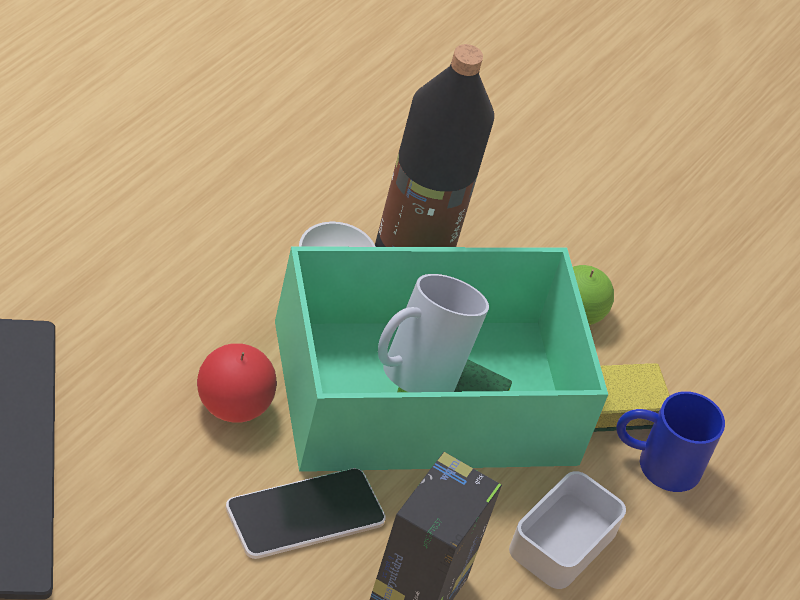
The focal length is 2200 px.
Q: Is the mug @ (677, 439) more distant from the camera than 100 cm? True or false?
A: True.
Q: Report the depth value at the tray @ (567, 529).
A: About 225 cm.
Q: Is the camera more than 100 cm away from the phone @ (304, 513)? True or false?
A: True.
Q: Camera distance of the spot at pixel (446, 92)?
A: About 225 cm.
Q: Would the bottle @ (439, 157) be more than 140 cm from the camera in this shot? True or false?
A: True.
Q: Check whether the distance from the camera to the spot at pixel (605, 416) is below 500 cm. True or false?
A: True.
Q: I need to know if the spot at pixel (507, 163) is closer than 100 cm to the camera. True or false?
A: False.
